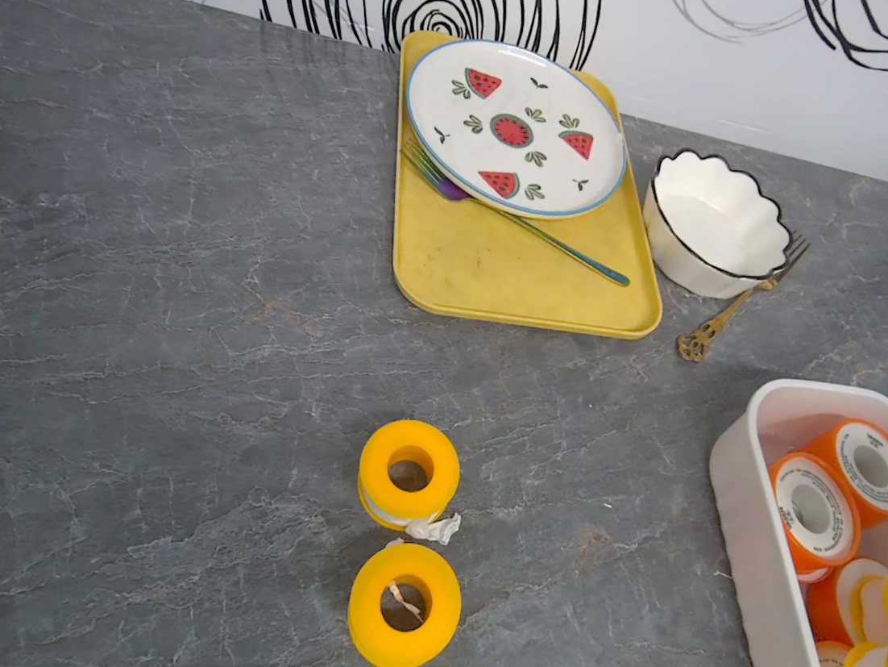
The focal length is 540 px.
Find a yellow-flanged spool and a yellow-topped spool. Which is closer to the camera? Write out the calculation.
Yellow-flanged spool: pixel (404, 564), depth: about 29.1 cm
Yellow-topped spool: pixel (409, 443), depth: about 32.3 cm
Depths: 29.1 < 32.3
Closer to the camera: yellow-flanged spool
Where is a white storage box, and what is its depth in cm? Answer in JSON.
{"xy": [796, 409], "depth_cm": 39.9}
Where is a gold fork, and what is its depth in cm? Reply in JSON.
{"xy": [695, 342], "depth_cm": 45.9}
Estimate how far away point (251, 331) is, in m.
0.350
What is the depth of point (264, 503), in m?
0.308
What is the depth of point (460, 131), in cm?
47.5
